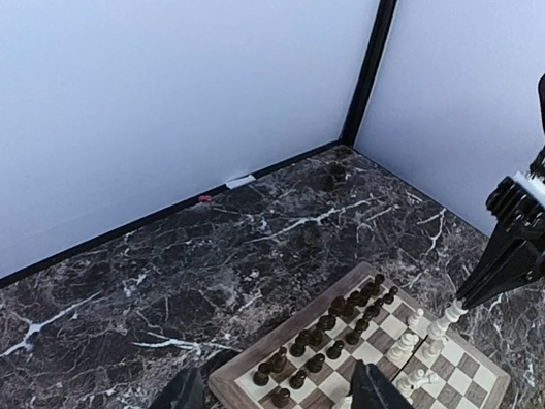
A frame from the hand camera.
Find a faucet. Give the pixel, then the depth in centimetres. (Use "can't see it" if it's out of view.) can't see it
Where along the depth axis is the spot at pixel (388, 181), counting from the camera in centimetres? 75.4 centimeters.
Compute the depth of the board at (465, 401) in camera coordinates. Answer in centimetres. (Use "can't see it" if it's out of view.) 34.6 centimeters.
